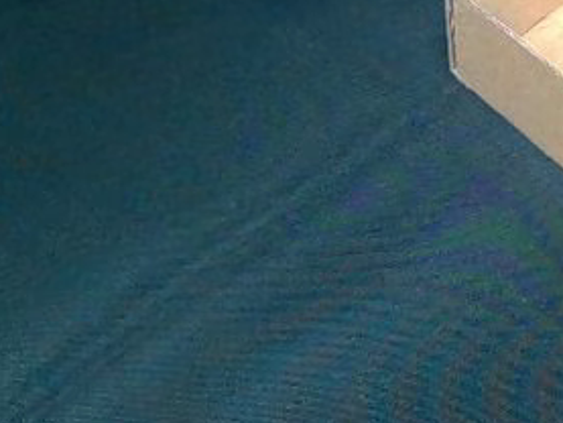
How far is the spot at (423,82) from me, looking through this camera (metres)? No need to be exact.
About 0.26 metres.
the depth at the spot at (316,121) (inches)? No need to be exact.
About 10 inches.
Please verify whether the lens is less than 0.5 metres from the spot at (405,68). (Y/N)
Y.
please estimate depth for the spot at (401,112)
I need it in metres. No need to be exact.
About 0.26 metres.
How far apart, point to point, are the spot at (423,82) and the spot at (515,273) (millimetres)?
About 74 millimetres.
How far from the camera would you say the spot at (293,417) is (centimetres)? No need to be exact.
About 21 centimetres.
